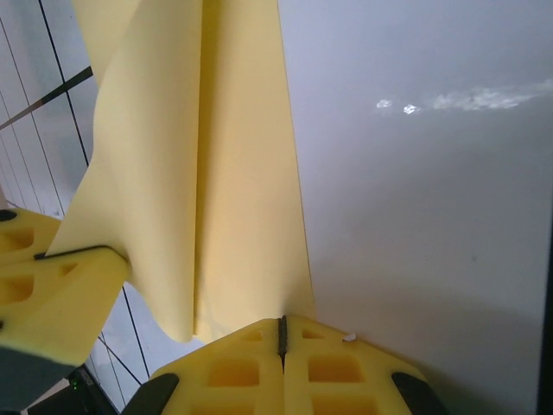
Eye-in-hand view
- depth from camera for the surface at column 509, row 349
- The depth is 54 mm.
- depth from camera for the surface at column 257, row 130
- The depth is 81 mm.
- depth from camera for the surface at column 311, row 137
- The depth is 70 mm.
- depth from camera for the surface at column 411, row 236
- The depth is 60 mm.
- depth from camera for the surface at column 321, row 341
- The depth is 75 mm.
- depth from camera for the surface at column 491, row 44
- The depth is 44 mm.
